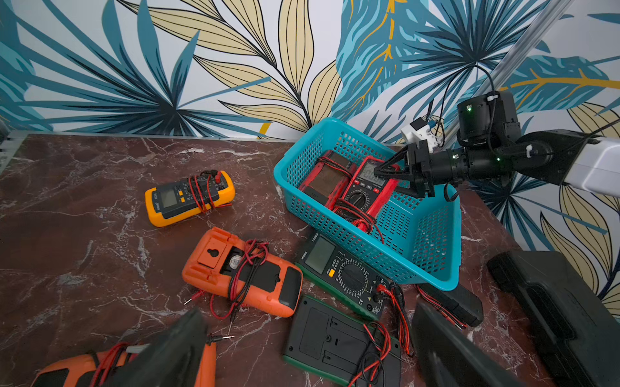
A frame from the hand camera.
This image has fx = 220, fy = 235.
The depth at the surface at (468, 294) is 41 cm.
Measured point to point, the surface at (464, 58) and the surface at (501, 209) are 45 cm apart.
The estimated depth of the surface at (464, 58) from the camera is 61 cm.
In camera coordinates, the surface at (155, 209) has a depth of 36 cm.
